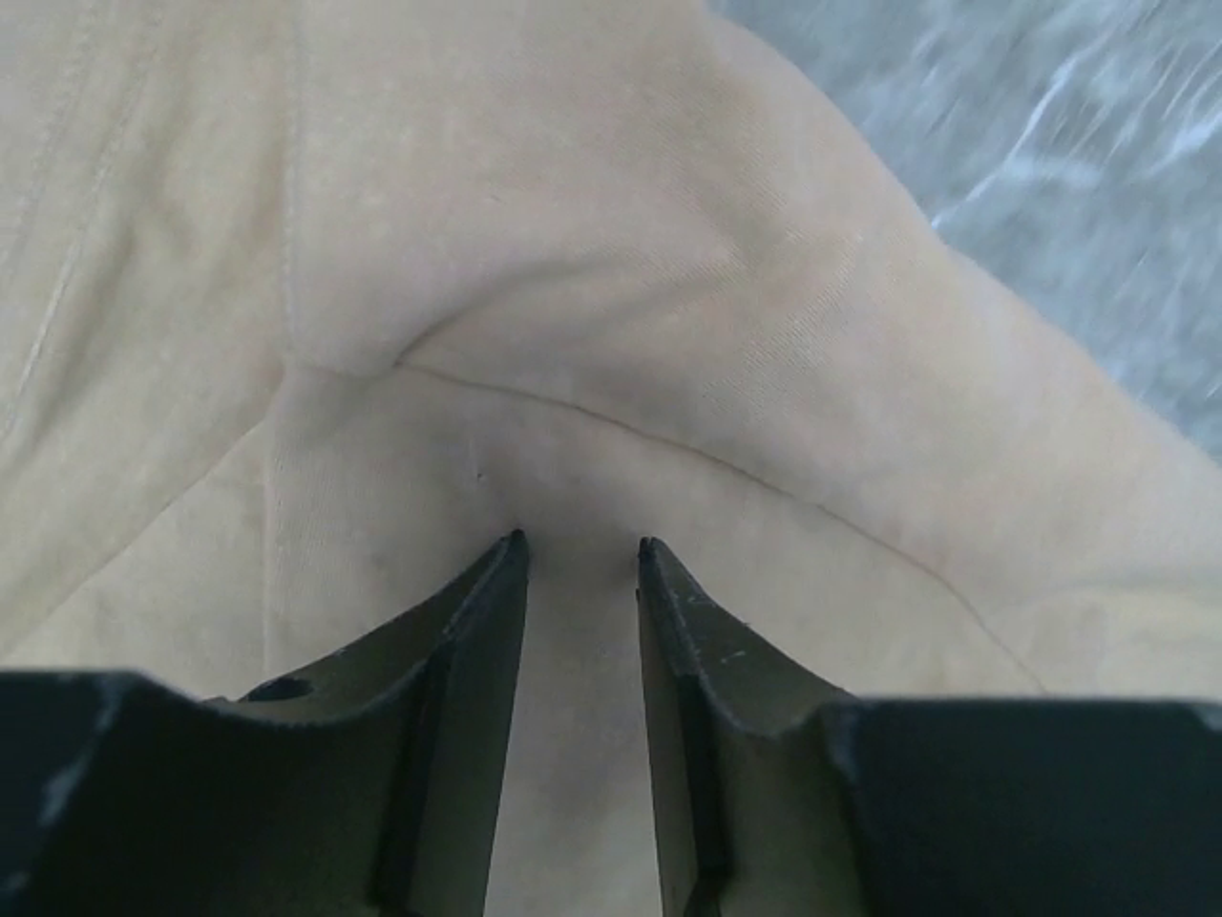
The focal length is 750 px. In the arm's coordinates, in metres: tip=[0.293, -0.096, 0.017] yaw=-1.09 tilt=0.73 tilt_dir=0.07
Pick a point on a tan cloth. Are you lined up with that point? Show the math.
Tan cloth: pixel (379, 285)
Spot straight below the gripper: (570, 543)
Gap right in the picture ≈ -0.035 m
Gap up in the picture ≈ 0.051 m
Picture right, in the arm's axes = (cos(yaw), sin(yaw)) = (cos(-1.09), sin(-1.09)) = (0.462, -0.887)
Picture up, in the arm's axes = (-sin(yaw), cos(yaw)) = (0.887, 0.462)
Move = gap right * picture right + gap up * picture up = -0.035 * (0.462, -0.887) + 0.051 * (0.887, 0.462) = (0.029, 0.055) m
Goal = tip + move = (0.293, -0.096) + (0.029, 0.055) = (0.322, -0.041) m
Length of the move = sqrt(0.029^2 + 0.055^2) = 0.062 m
Lined up (within 0.02 m)? 0.062 >= 0.02, so no
